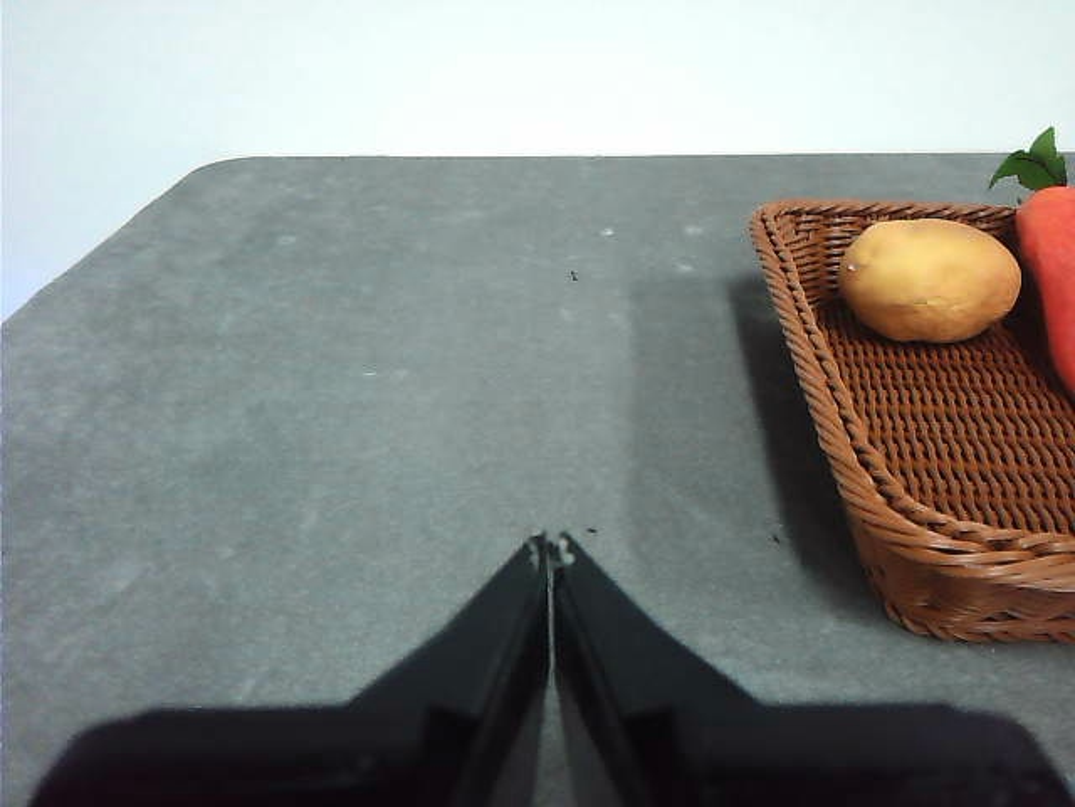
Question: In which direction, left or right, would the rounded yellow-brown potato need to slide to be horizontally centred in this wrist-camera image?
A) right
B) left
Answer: B) left

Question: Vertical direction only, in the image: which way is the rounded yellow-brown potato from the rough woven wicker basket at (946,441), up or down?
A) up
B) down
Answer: A) up

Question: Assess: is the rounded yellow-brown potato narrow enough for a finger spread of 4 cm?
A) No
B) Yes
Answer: A) No

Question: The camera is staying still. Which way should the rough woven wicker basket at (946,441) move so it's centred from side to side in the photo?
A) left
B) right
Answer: A) left

